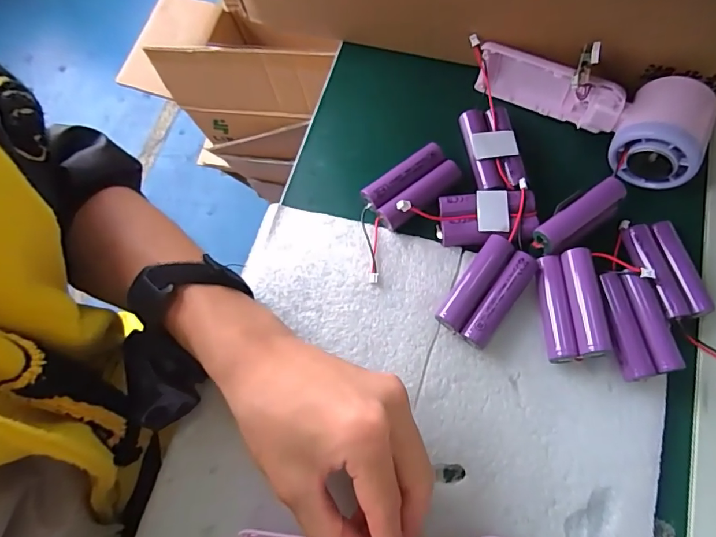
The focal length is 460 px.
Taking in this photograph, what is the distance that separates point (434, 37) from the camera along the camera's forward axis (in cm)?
34.0

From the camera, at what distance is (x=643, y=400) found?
0.260 metres

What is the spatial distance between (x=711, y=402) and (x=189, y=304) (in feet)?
1.053

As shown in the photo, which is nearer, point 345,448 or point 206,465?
point 345,448

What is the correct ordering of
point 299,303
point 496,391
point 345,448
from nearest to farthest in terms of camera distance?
point 345,448 < point 496,391 < point 299,303

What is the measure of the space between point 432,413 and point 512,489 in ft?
0.202

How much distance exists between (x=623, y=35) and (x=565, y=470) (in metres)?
0.278

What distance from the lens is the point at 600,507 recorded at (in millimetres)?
250

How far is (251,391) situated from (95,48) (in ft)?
4.960

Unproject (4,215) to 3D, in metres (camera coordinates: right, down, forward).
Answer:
(-0.157, -0.023, 0.219)

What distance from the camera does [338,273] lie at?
30.9 centimetres

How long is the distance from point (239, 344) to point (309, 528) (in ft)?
0.307

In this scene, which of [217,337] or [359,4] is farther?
[359,4]

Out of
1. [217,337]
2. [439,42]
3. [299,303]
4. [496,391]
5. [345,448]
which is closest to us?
[345,448]

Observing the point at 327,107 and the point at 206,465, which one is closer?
the point at 206,465

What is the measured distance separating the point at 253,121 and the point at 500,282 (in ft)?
1.873

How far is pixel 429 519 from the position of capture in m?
0.257

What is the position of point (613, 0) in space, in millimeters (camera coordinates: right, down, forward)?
(157, -165, 269)

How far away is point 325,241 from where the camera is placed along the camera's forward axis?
0.319m

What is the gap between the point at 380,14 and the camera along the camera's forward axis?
1.095 feet

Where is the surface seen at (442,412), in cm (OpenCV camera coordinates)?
(5.2, 8.7, 27.3)

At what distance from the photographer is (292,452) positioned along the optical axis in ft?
0.687

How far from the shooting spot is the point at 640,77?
0.308 meters
